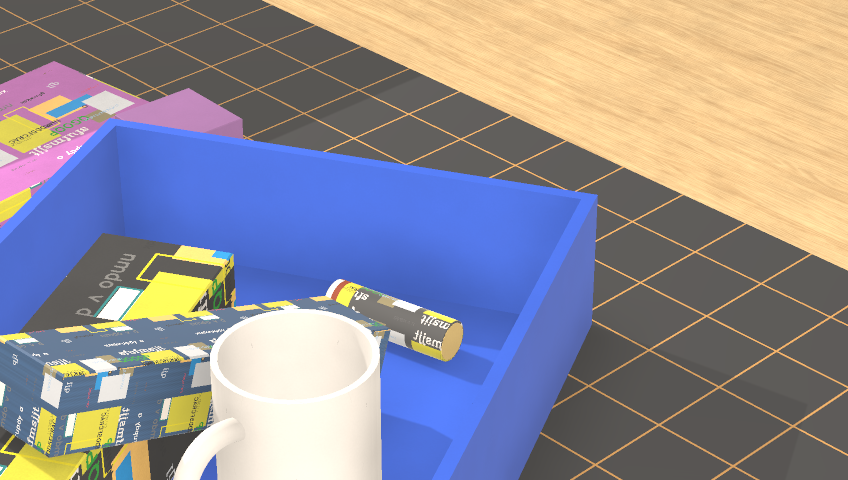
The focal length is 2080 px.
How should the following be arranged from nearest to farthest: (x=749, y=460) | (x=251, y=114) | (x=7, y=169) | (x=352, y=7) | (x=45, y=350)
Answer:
(x=45, y=350) → (x=749, y=460) → (x=7, y=169) → (x=251, y=114) → (x=352, y=7)

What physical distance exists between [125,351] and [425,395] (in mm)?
187

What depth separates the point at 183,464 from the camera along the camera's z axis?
32.19 inches

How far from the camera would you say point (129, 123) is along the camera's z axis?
107.2 cm

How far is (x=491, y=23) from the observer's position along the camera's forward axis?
3.078 metres

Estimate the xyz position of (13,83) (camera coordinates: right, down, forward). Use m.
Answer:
(-0.239, -0.091, 1.212)

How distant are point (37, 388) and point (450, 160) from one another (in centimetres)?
42.2

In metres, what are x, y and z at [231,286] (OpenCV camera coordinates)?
(-0.090, 0.022, 0.970)

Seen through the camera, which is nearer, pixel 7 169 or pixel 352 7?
pixel 7 169

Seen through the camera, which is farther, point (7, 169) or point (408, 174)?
point (7, 169)

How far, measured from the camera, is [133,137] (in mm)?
1070

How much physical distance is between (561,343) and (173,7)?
19.64 inches

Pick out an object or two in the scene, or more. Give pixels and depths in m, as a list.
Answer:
- battery (403, 320): 1.011 m

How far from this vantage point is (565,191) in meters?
1.010

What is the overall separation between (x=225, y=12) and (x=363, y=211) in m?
0.361

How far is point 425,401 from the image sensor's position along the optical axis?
3.227 feet

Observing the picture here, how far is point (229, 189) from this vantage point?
1.067m

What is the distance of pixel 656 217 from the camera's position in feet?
3.729
